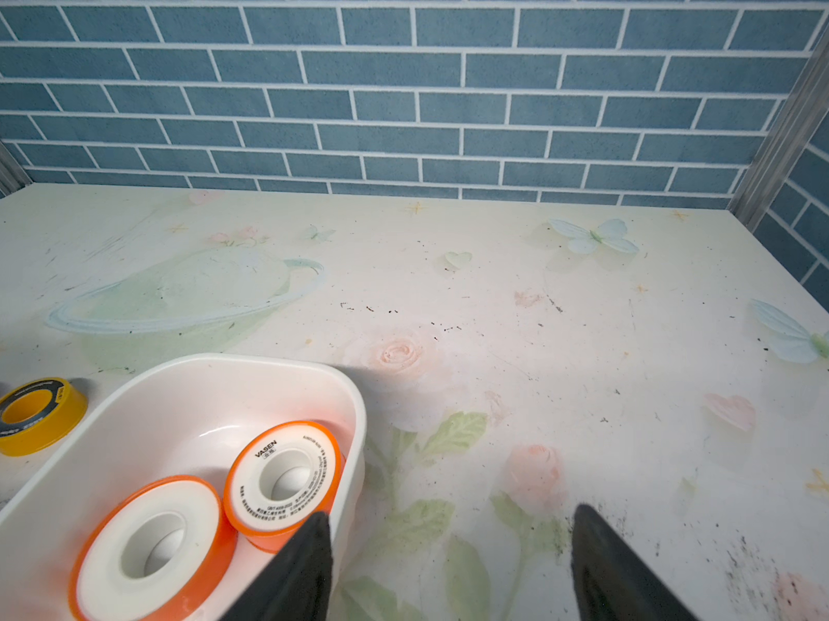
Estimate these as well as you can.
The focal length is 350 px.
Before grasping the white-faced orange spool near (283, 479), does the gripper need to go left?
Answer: yes
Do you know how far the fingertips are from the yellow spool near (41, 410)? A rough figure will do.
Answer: approx. 35cm
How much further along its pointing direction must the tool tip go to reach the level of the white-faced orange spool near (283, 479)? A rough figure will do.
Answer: approx. 10cm
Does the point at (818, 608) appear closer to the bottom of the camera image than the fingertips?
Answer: yes
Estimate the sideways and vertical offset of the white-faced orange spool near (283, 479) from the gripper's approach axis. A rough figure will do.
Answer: 11cm left, then 11cm down
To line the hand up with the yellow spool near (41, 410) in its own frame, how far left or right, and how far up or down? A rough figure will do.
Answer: 31cm left, then 9cm down
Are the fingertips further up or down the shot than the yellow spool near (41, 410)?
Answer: down
